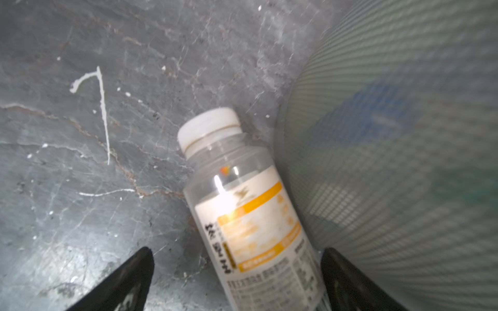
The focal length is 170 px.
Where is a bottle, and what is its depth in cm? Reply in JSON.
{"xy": [260, 249], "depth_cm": 8.2}
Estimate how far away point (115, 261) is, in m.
0.114
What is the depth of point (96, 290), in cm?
6.5
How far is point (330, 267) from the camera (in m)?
0.086
